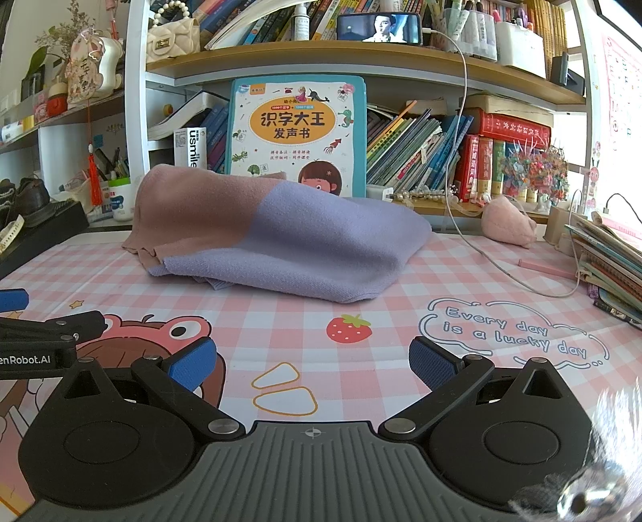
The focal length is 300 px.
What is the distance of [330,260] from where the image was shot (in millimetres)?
341

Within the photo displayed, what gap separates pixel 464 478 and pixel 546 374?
0.171 feet

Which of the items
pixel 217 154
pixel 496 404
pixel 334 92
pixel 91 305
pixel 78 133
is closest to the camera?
pixel 496 404

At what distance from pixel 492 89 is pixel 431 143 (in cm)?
20.3

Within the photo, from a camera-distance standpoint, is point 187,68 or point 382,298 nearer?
point 382,298

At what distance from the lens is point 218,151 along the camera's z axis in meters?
0.55

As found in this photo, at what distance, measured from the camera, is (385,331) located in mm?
246

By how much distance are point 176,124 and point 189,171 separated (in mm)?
194

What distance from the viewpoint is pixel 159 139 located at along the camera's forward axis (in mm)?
504

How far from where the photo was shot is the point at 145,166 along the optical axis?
0.49 metres

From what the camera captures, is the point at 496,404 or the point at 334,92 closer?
the point at 496,404

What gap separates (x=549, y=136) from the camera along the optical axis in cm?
47.9

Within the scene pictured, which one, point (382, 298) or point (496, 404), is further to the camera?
point (382, 298)

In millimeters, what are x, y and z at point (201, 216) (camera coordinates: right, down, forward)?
(-146, -69, 384)

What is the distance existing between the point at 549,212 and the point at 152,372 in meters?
0.72

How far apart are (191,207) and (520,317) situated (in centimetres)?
42.1

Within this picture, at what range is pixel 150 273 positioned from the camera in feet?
1.09

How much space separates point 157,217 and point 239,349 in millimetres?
284

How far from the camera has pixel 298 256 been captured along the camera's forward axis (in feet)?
1.15

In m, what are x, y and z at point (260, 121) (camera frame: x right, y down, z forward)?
(-0.087, -0.257, 0.480)

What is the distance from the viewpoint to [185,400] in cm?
6.3

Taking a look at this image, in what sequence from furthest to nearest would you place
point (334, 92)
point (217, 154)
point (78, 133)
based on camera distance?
1. point (78, 133)
2. point (217, 154)
3. point (334, 92)

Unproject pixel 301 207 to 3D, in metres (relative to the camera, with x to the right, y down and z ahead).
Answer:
(-0.010, -0.070, 0.348)
